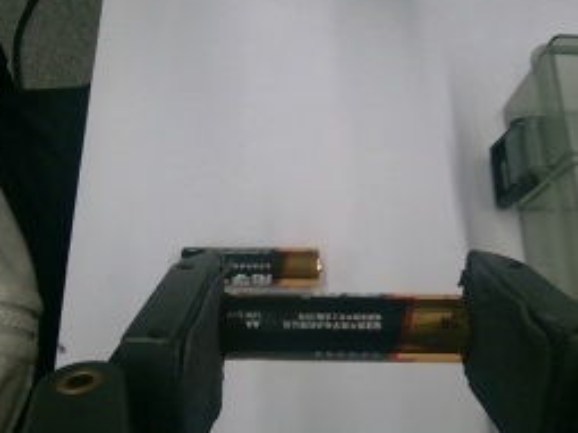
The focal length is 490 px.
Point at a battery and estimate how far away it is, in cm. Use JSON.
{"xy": [279, 327], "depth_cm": 8.3}
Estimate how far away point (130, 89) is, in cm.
20.7
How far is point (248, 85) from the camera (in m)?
0.211
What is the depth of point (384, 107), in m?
0.212
